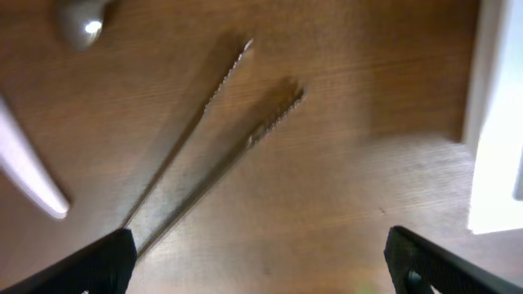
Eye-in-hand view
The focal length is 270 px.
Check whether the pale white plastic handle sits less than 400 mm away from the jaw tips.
Yep.

